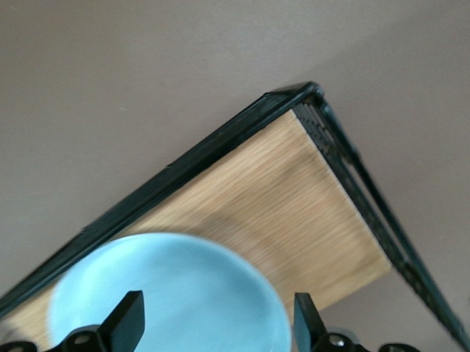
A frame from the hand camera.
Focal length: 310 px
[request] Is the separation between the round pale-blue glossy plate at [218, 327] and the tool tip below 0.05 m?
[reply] Nope
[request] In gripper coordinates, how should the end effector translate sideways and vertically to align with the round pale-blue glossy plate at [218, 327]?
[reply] Left: 0.008 m, down: 0.059 m
